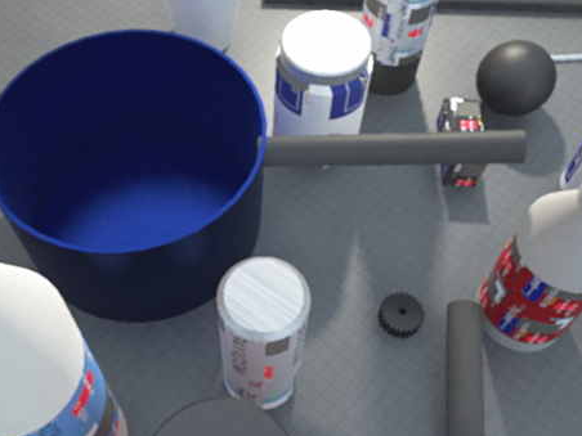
Estimate how far the bottle @ (559,260) lies from point (259,386) in the physical scene. (Unit: millimeters)
Answer: The estimated distance from the bottle @ (559,260) to point (259,386) is 199 mm.
Estimate how far point (462,435) lies from point (450,419) in the physical scene. (Unit: millimeters)
Answer: The estimated distance from point (462,435) to point (450,419) is 14 mm.
Estimate how far point (66,202) lies from point (420,25) in the physical scene. (Unit: millimeters)
Answer: The estimated distance from point (66,202) to point (420,25) is 333 mm.
Estimate how far point (502,237) lies from point (326,72) in the physical scene. (Unit: millimeters)
Answer: The estimated distance from point (502,237) to point (326,72) is 203 mm.
Depth to point (326,72), please. (Unit: millimeters)
Answer: Seen from the camera, point (326,72) lies at a depth of 504 mm.
How far off is point (420,25) from whoever took this picture in millimeters?
Answer: Point (420,25) lies at roughly 584 mm from the camera.
